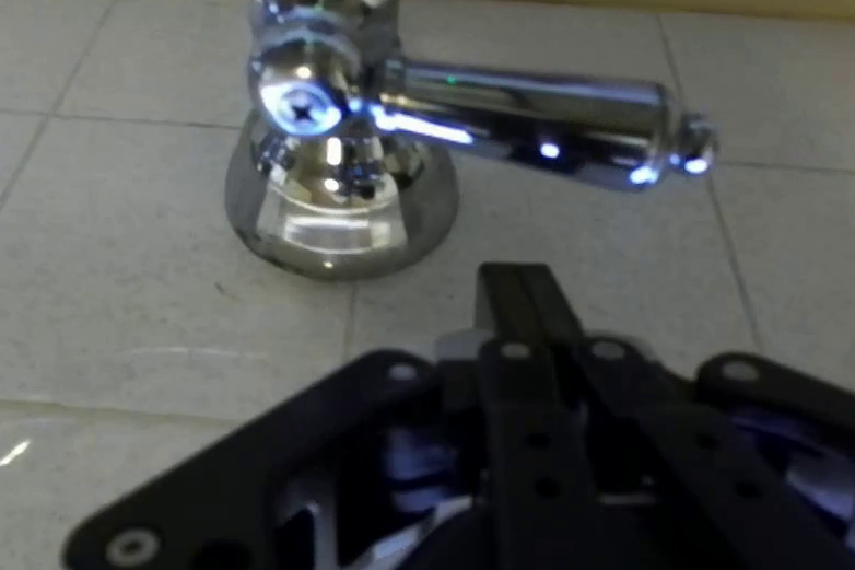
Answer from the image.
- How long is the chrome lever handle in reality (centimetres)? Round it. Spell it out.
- six centimetres
